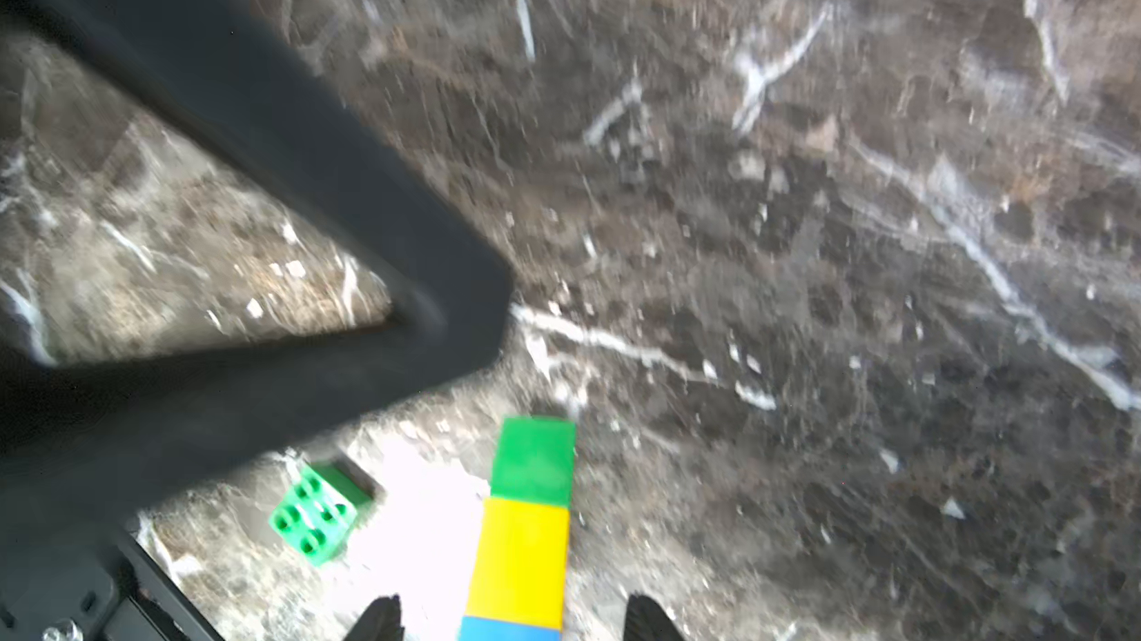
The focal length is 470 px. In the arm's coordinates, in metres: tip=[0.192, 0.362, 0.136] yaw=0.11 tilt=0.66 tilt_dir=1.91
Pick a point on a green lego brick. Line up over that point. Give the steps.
Green lego brick: pixel (535, 471)
Going straight down, the gripper lands at: (557, 518)
Gap right in the picture: about -0.005 m
Gap up in the picture: about 0.022 m
Picture right, in the arm's axes = (cos(yaw), sin(yaw)) = (cos(0.11), sin(0.11)) = (0.994, 0.110)
Picture up, in the arm's axes = (-sin(yaw), cos(yaw)) = (-0.110, 0.994)
Move = gap right * picture right + gap up * picture up = -0.005 * (0.994, 0.110) + 0.022 * (-0.110, 0.994) = (-0.007, 0.021) m
Target = tip + move = (0.192, 0.362) + (-0.007, 0.021) = (0.185, 0.383) m
Distance to move = sqrt((-0.007)^2 + 0.021^2) = 0.022 m
Already lined up (within 0.02 m)? 0.022 >= 0.02, so no
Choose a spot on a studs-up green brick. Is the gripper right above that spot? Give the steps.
Studs-up green brick: pixel (315, 517)
Going straight down, the gripper lands at: (557, 518)
Gap right in the picture: about -0.110 m
Gap up in the picture: about -0.001 m
Picture right, in the arm's axes = (cos(yaw), sin(yaw)) = (cos(0.11), sin(0.11)) = (0.994, 0.110)
Picture up, in the arm's axes = (-sin(yaw), cos(yaw)) = (-0.110, 0.994)
Move = gap right * picture right + gap up * picture up = -0.110 * (0.994, 0.110) + (-0.001) * (-0.110, 0.994) = (-0.109, -0.013) m
Target = tip + move = (0.192, 0.362) + (-0.109, -0.013) = (0.083, 0.349) m
Distance to move = sqrt((-0.109)^2 + (-0.013)^2) = 0.110 m
Lined up (within 0.02 m)? 0.110 >= 0.02, so no
